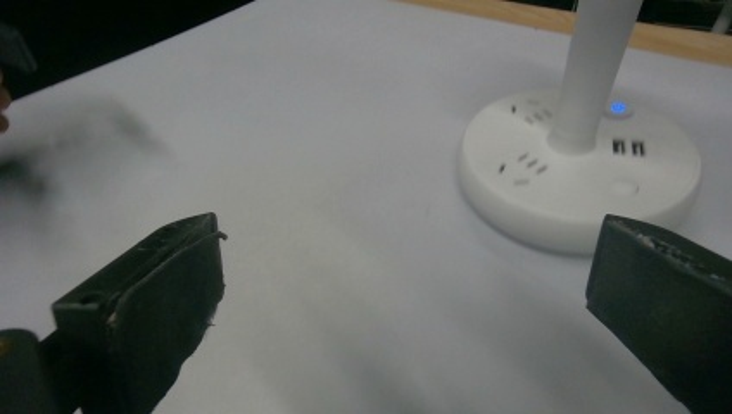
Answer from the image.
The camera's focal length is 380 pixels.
Operator: Point <342, 18> — depth? Report lengths in cm. Digits only.
Robot: 46.1
Operator: Point <373, 307> to point <356, 168>, how far? Report lengths in cm. Digits only.
Robot: 10.9
Operator: Tell me the distance between the camera and point <57, 240>. Report lengths in cm. Digits only.
Robot: 25.7
Operator: Quick sanity check: point <475, 240> more than 10 centimetres out from the camera? (Y/N)
Robot: Y
Operator: Find the depth of point <593, 373>. Report lengths in cm. Digits only.
Robot: 15.2
Operator: distance point <593, 373> and point <475, 240>
Report lengths in cm. Digits only.
Robot: 8.0
Operator: closer to camera: point <271, 242> or point <356, 168>?
Robot: point <271, 242>
Operator: Please report the distance between the lens and point <373, 307>. Report lengths in cm. Digits only.
Robot: 18.8
